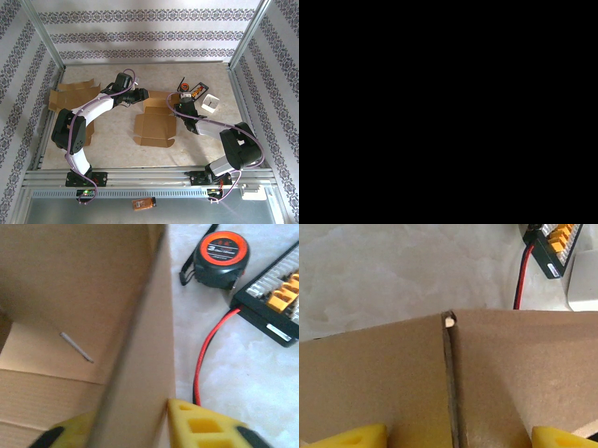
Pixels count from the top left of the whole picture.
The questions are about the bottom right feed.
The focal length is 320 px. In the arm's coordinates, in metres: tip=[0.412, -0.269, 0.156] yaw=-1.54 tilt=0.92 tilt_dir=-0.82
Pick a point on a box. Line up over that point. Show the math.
Box: at (526, 364)
Going straight down, the gripper lands at: (458, 441)
Gap right in the image ≈ 0.013 m
Gap up in the image ≈ 0.024 m
Image right, in the arm's axes = (cos(yaw), sin(yaw)) = (cos(-1.54), sin(-1.54)) = (0.031, -1.000)
Image up, in the arm's axes = (-sin(yaw), cos(yaw)) = (1.000, 0.031)
Move = gap right × image right + gap up × image up = 0.013 × (0.031, -1.000) + 0.024 × (1.000, 0.031) = (0.024, -0.012) m
New position = tip + move = (0.412, -0.269) + (0.024, -0.012) = (0.436, -0.281) m
Distance to move = √(0.024² + (-0.012)²) = 0.027 m
Lined up before moving (within 0.02 m)? 0.027 ≥ 0.02, so no
